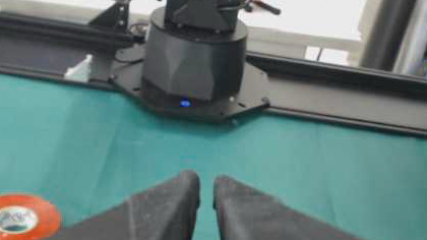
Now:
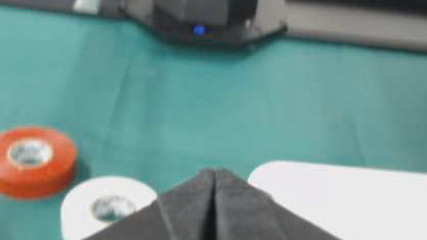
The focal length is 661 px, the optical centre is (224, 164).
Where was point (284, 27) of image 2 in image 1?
[266, 104]
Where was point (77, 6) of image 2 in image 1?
[68, 76]
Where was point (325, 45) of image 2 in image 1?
[305, 122]
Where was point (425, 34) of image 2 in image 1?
[401, 115]
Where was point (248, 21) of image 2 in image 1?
[232, 97]
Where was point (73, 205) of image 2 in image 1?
out of view
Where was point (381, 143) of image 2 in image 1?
[357, 220]
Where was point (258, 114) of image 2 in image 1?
hidden
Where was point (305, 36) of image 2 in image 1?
[286, 113]
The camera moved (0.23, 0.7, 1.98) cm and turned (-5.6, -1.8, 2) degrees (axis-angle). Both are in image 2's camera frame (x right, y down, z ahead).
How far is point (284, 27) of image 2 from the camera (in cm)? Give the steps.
Match in image 1: (266, 104)
Lens distortion: small
Without the rotation = (266, 104) rotated by (5.6, 1.8, -2) degrees = (284, 36)
Disparity in y = 36 − 27 = 9 px, too small to triangulate
Estimated depth ≈ 81.1 cm
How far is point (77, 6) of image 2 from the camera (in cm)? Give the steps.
Match in image 1: (68, 76)
Lens distortion: small
Without the rotation = (68, 76) rotated by (5.6, 1.8, -2) degrees = (83, 15)
Disparity in y = 15 − 6 = 9 px, too small to triangulate
Estimated depth ≈ 80.1 cm
